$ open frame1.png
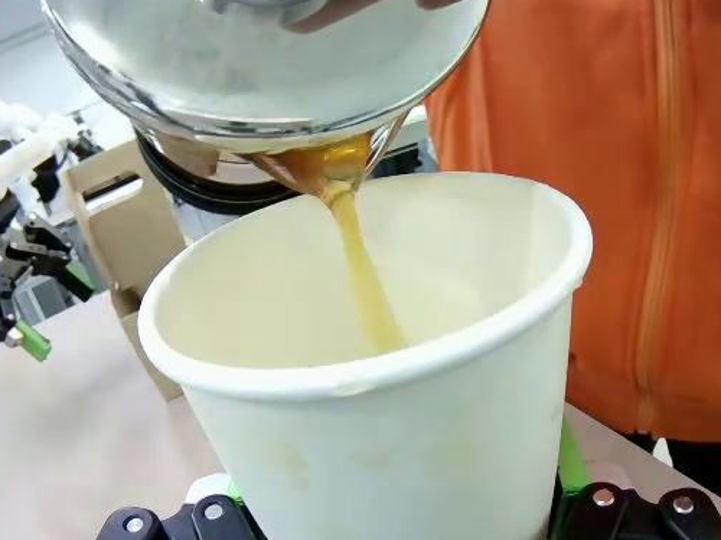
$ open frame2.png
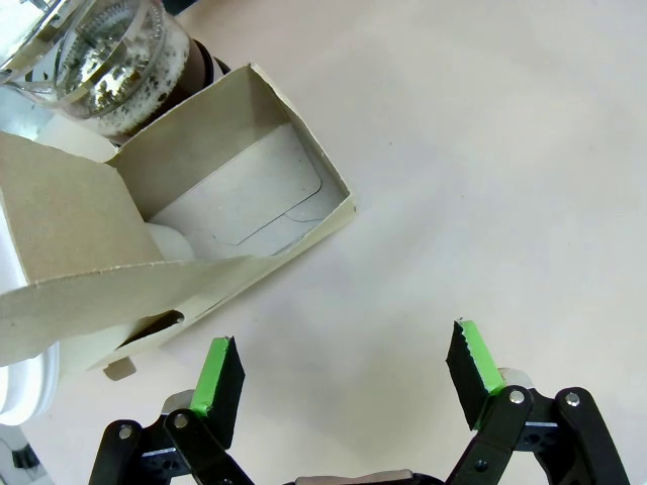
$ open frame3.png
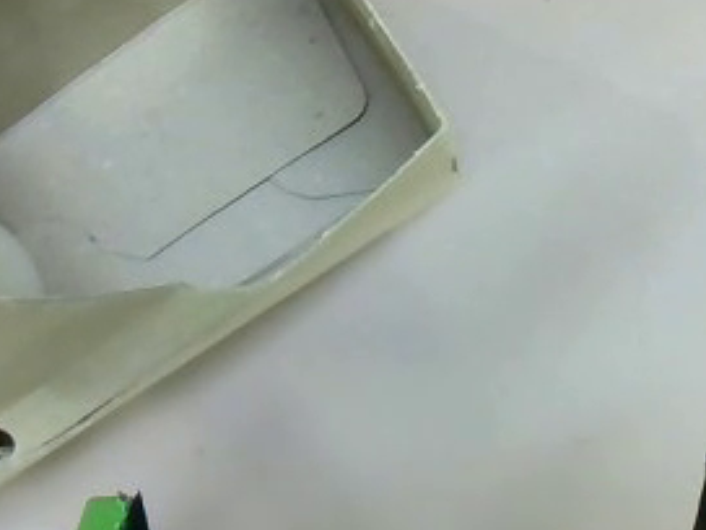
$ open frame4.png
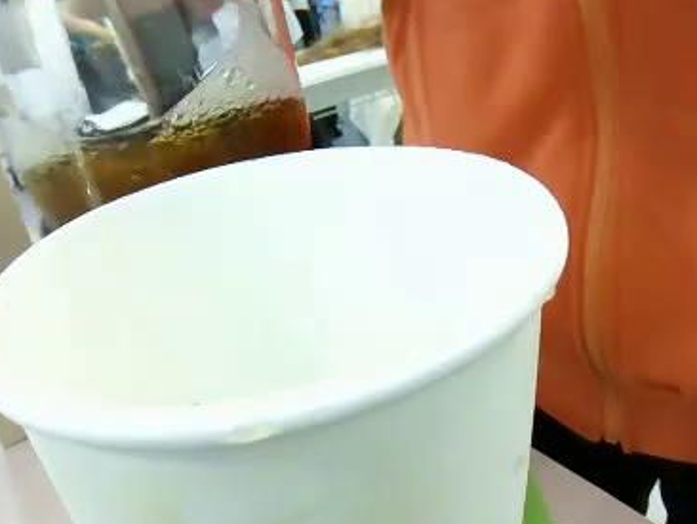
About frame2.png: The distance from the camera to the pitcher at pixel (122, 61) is 140 mm.
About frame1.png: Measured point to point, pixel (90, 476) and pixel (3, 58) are 6276 mm apart.
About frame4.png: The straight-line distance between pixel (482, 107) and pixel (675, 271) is 121 mm.
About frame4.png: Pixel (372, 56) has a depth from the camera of 1805 mm.
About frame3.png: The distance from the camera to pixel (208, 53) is 253 mm.
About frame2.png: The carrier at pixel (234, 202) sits 254 mm from the camera.
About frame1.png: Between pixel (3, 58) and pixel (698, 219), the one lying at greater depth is pixel (3, 58).
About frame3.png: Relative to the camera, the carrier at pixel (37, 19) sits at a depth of 219 mm.
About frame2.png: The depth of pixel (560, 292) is 217 mm.
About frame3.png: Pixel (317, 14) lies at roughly 249 mm from the camera.
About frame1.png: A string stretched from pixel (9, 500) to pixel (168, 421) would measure 174 mm.
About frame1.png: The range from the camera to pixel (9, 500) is 358 mm.
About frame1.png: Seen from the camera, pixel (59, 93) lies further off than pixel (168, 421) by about 4642 mm.
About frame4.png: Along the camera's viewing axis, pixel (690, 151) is 260 mm out.
